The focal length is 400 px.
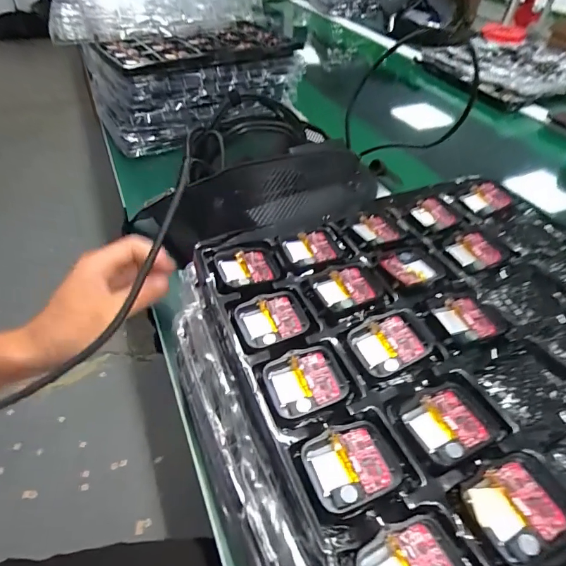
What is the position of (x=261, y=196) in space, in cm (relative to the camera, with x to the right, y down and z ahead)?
(-2.4, -10.0, 46.5)

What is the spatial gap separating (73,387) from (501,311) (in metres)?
1.168

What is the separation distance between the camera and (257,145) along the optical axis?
51.5 cm

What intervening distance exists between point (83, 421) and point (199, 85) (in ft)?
2.997

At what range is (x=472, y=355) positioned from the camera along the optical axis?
0.241 meters

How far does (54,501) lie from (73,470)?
71 mm

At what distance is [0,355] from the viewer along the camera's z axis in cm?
32.4

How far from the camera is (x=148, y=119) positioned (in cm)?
57.5

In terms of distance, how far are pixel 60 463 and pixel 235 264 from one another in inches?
38.30

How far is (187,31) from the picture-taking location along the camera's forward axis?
649mm

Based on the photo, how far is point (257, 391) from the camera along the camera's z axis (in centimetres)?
22.4

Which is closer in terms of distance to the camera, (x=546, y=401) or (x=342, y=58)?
(x=546, y=401)

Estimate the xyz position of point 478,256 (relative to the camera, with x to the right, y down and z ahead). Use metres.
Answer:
(0.150, -0.021, 0.309)

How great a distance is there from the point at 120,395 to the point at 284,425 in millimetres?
1043

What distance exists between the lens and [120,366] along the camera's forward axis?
118.9 cm

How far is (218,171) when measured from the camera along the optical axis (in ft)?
1.351

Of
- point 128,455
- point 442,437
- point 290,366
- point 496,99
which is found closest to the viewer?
point 442,437

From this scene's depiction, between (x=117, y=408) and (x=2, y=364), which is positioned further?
(x=117, y=408)

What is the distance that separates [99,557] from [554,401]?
0.398 m

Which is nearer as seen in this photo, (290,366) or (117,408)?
(290,366)

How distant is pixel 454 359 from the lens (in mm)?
237

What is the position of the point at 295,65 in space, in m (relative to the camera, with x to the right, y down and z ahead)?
(0.019, -0.342, 0.634)

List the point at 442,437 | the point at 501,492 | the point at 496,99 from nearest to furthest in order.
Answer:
the point at 501,492, the point at 442,437, the point at 496,99
